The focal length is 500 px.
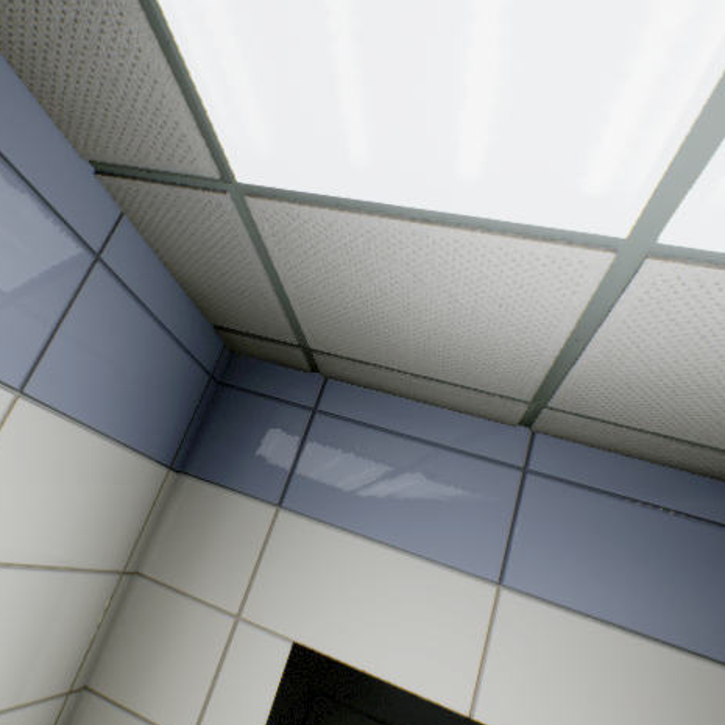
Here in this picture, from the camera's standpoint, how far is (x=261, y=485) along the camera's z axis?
233 cm

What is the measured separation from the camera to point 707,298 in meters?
1.23

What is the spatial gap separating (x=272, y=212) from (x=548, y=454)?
1599 mm

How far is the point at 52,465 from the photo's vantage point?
158 centimetres

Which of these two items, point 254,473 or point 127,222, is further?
point 254,473

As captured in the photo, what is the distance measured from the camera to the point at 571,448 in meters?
2.27

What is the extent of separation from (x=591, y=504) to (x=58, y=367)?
6.95ft

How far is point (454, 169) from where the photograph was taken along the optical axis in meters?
1.10

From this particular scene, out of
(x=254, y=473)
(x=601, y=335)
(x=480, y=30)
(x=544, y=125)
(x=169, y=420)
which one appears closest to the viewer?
(x=480, y=30)

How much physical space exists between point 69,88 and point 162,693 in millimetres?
2230

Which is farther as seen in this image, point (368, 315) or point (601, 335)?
point (368, 315)

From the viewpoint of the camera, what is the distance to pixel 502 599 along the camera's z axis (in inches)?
80.3

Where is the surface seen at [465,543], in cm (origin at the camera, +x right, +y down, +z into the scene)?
(43, 77, 214)

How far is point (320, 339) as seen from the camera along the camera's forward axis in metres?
2.11

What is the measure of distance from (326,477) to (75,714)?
58.4 inches

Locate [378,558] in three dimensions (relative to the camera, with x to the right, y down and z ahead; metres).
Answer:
(0.06, 0.86, 2.14)

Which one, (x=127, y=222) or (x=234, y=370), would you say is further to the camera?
(x=234, y=370)

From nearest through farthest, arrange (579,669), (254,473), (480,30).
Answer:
(480,30)
(579,669)
(254,473)

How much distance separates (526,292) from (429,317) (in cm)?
35

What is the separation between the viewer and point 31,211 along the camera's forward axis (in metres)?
1.32

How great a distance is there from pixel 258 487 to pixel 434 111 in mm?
1829

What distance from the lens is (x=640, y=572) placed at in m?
2.05

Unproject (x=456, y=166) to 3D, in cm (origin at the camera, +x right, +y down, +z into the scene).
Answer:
(19, -41, 109)
